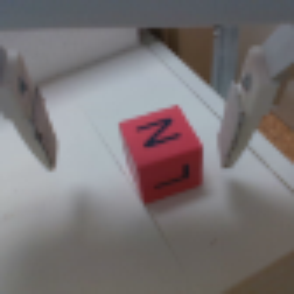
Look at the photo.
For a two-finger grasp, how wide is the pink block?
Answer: Around 36 millimeters across.
